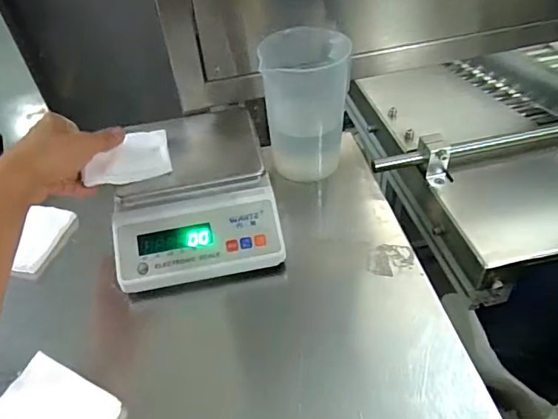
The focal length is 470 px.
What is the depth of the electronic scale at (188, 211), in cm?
59.1
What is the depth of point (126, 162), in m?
0.54
